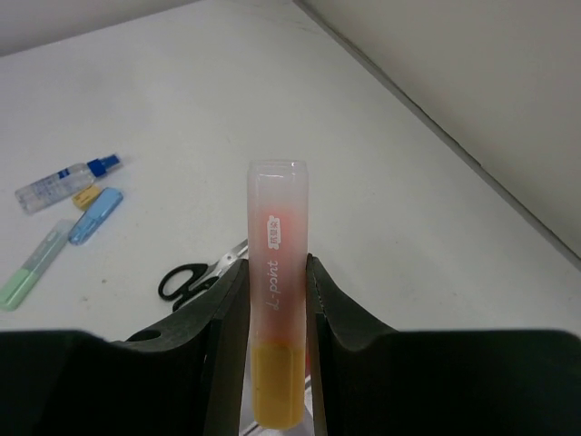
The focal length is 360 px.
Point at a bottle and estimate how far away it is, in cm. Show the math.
Location: (57, 186)
Endpoints: (63, 169), (74, 193)
Span in the image = √((74 − 63)² + (193 − 169)²) = 26 px
Real span ≈ 3.3 cm
Distance from the camera = focal length × real span ÷ span in the image = 360 × 3.3 ÷ 26 = 45.7 cm
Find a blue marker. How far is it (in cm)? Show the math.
Location: (105, 203)
Endpoints: (71, 243), (117, 190)
Span in the image = √((117 − 71)² + (243 − 190)²) = 70 px
Real span ≈ 8.4 cm
Distance from the camera = focal length × real span ÷ span in the image = 360 × 8.4 ÷ 70 = 43.2 cm
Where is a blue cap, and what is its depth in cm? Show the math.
Location: (100, 167)
Endpoints: (90, 171), (117, 157)
Span in the image = √((117 − 90)² + (171 − 157)²) = 30 px
Real span ≈ 3.8 cm
Distance from the camera = focal length × real span ÷ span in the image = 360 × 3.8 ÷ 30 = 45.6 cm
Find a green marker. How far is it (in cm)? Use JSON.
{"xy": [23, 281], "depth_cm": 39.8}
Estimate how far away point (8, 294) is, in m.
0.389
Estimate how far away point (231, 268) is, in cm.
13.1
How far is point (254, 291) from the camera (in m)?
0.142
